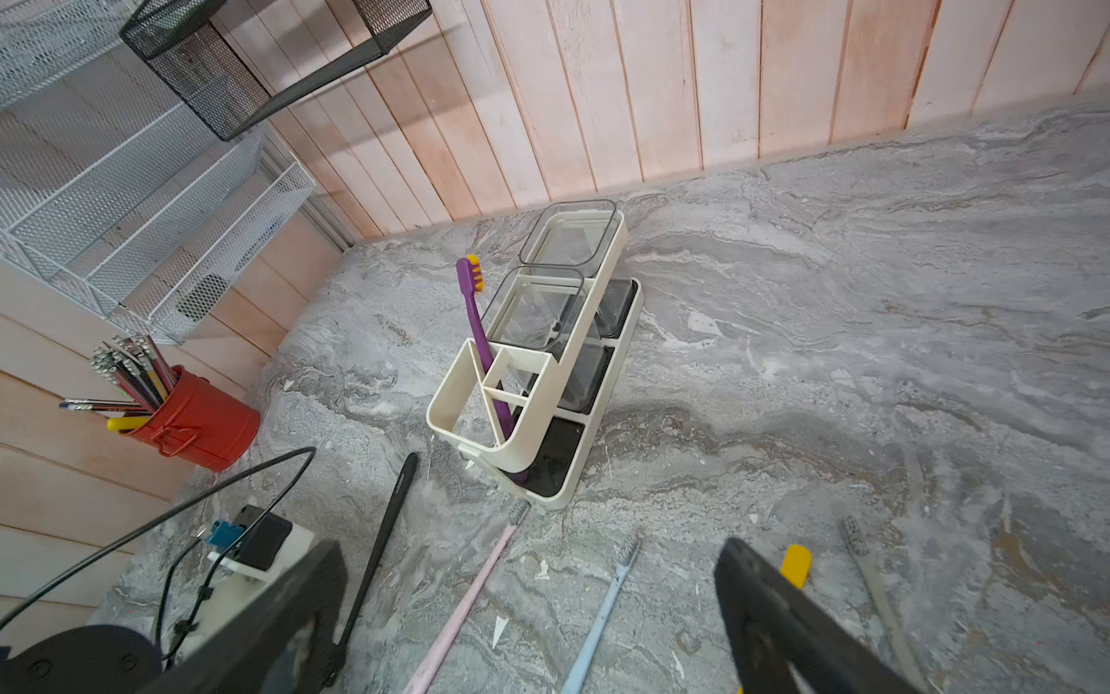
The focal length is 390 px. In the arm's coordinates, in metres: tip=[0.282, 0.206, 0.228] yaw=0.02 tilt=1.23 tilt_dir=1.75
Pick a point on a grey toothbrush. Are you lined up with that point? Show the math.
Grey toothbrush: pixel (870, 589)
Going straight down, the gripper lands at: (678, 657)
Error right in the image ≈ 0.116 m
Error up in the image ≈ 0.027 m
Image right, in the arm's axes = (cos(yaw), sin(yaw)) = (cos(0.02), sin(0.02)) = (1.000, 0.020)
Image up, in the arm's axes = (-sin(yaw), cos(yaw)) = (-0.020, 1.000)
Move = error right · image right + error up · image up = 0.116 · (1.000, 0.020) + 0.027 · (-0.020, 1.000) = (0.115, 0.029) m
Target = tip + move = (0.282, 0.206) + (0.115, 0.029) = (0.397, 0.235) m
Distance to move = √(0.115² + 0.029²) = 0.119 m
Lined up (within 0.02 m)? 0.119 ≥ 0.02, so no
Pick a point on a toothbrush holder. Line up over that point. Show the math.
Toothbrush holder: pixel (463, 372)
Going straight down, the gripper lands at: (678, 657)
Error right in the image ≈ -0.110 m
Error up in the image ≈ 0.163 m
Image right, in the arm's axes = (cos(yaw), sin(yaw)) = (cos(0.02), sin(0.02)) = (1.000, 0.020)
Image up, in the arm's axes = (-sin(yaw), cos(yaw)) = (-0.020, 1.000)
Move = error right · image right + error up · image up = -0.110 · (1.000, 0.020) + 0.163 · (-0.020, 1.000) = (-0.113, 0.161) m
Target = tip + move = (0.282, 0.206) + (-0.113, 0.161) = (0.169, 0.367) m
Distance to move = √((-0.113)² + 0.161²) = 0.197 m
Lined up before moving (within 0.02 m)? 0.197 ≥ 0.02, so no
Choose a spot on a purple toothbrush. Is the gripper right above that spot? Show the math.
Purple toothbrush: pixel (477, 324)
Going straight down, the gripper lands at: (678, 657)
Error right in the image ≈ -0.082 m
Error up in the image ≈ 0.178 m
Image right, in the arm's axes = (cos(yaw), sin(yaw)) = (cos(0.02), sin(0.02)) = (1.000, 0.020)
Image up, in the arm's axes = (-sin(yaw), cos(yaw)) = (-0.020, 1.000)
Move = error right · image right + error up · image up = -0.082 · (1.000, 0.020) + 0.178 · (-0.020, 1.000) = (-0.086, 0.176) m
Target = tip + move = (0.282, 0.206) + (-0.086, 0.176) = (0.196, 0.382) m
Distance to move = √((-0.086)² + 0.176²) = 0.196 m
Lined up (within 0.02 m)? 0.196 ≥ 0.02, so no
